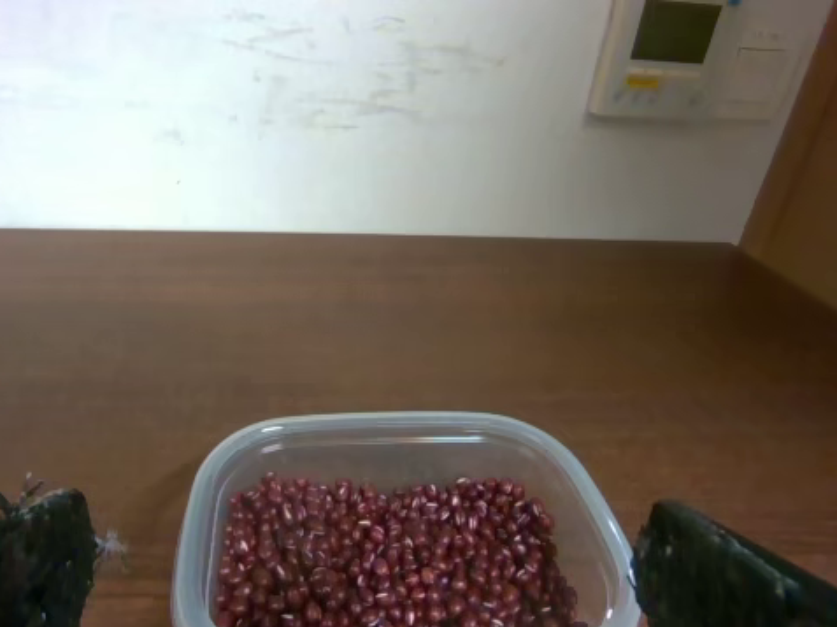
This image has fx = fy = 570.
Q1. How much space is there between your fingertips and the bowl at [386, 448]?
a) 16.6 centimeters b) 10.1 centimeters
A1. a

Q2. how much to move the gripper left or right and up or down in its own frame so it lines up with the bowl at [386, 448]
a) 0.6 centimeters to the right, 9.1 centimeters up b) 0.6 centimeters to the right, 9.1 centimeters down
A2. b

